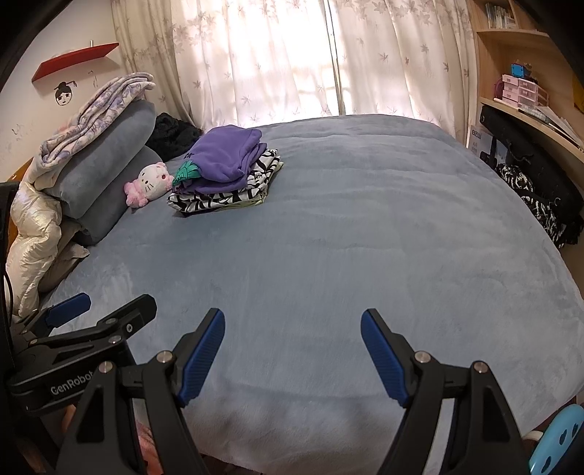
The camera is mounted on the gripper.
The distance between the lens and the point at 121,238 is 58.5 cm.
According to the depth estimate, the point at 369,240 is 39.5 cm from the camera.
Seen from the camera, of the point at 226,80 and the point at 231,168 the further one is the point at 226,80.
